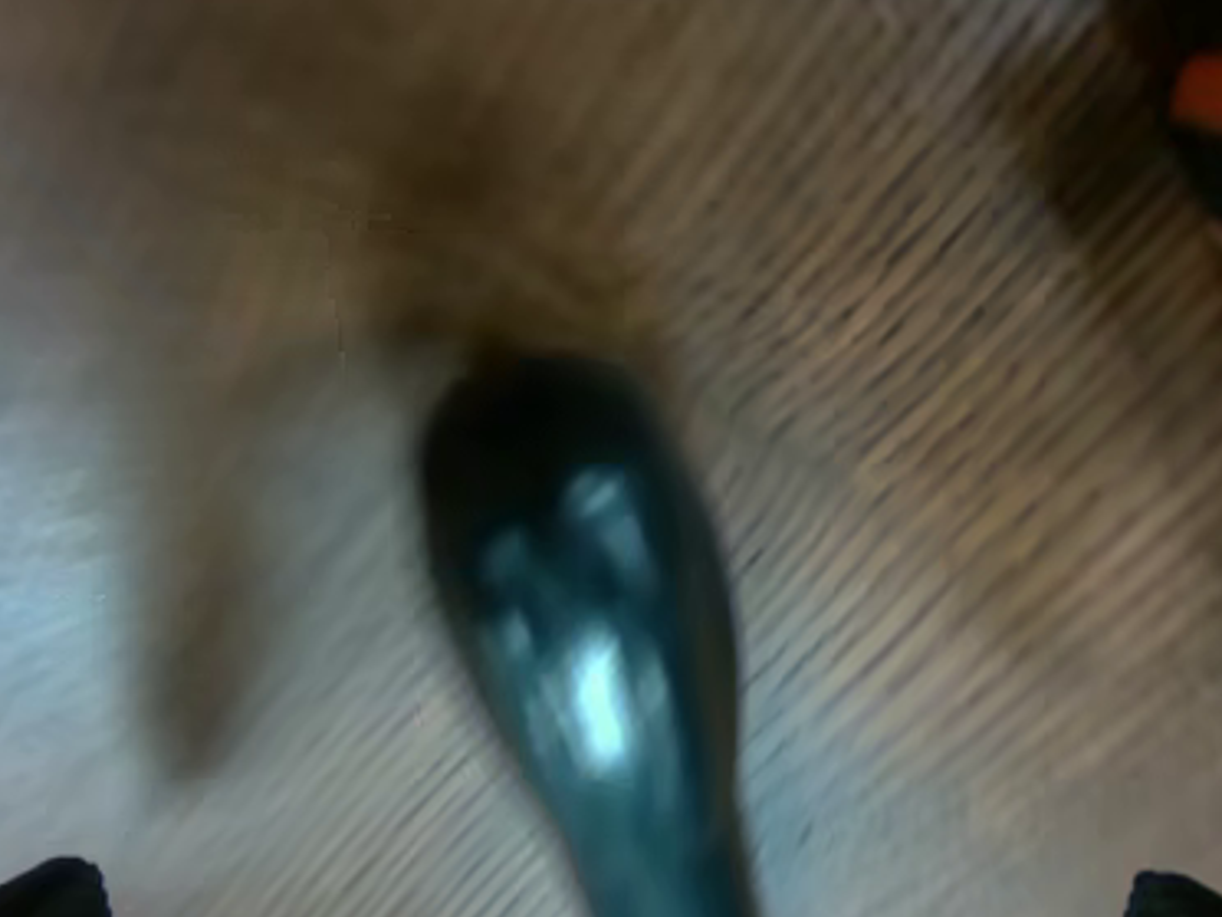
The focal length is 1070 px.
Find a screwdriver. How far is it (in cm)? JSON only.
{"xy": [576, 566], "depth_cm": 7.0}
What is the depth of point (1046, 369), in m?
0.09
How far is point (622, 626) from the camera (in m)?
0.07
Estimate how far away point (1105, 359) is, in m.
0.09
